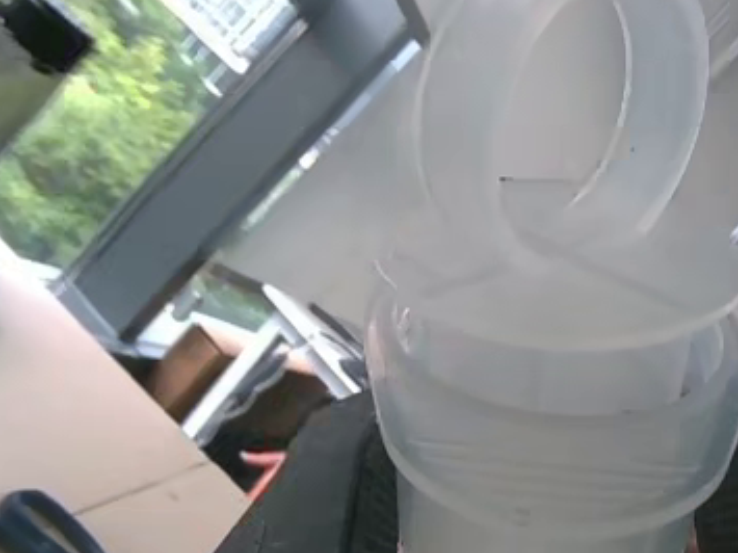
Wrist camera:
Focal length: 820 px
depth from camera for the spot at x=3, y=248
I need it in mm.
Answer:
Maybe 665 millimeters.
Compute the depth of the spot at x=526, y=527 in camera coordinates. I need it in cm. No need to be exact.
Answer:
Roughly 7 centimeters.
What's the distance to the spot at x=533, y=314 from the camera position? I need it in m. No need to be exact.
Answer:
About 0.07 meters.
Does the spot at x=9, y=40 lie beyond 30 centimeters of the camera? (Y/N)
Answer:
Y
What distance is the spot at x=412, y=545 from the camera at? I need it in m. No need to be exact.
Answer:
It's 0.09 meters away.
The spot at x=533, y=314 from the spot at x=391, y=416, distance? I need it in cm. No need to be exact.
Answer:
Just about 2 centimeters.
